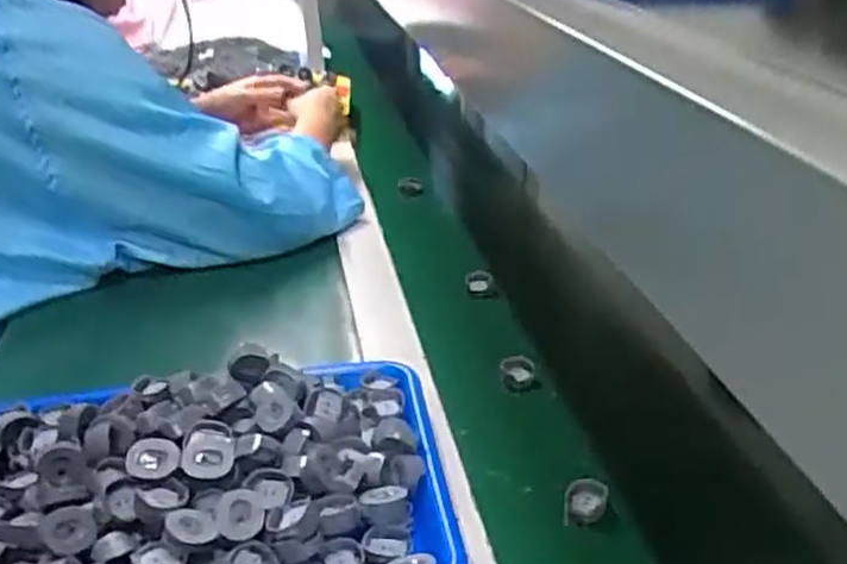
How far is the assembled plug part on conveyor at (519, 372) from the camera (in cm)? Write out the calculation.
Endpoints: (500, 374), (536, 374)
True span ≈ 3.0 cm
Span in the image = 536 − 500 = 36 px
Focal length ≈ 830 px
Distance from the camera = focal length × true span / span in the image = 830 × 3.0 / 36 = 69.2 cm
